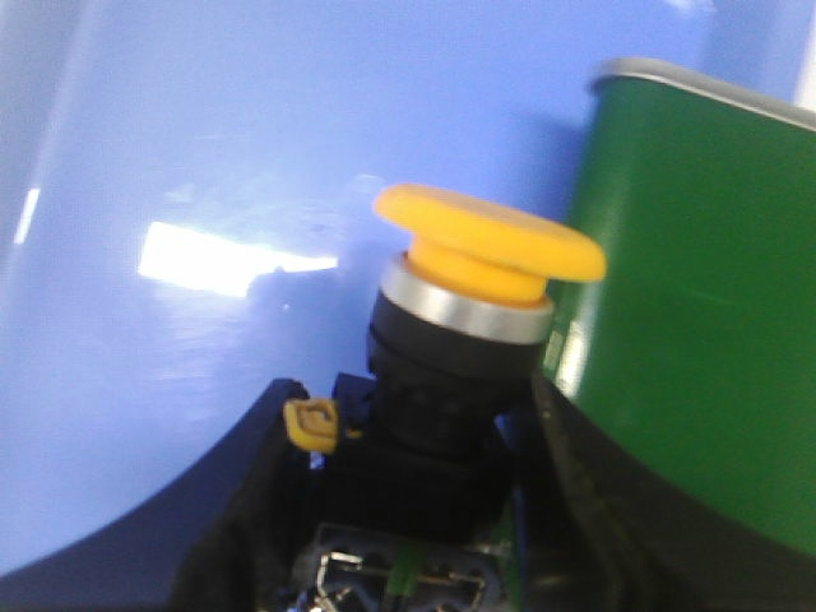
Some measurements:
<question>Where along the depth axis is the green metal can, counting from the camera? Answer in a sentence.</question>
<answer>Its depth is about 172 mm.</answer>
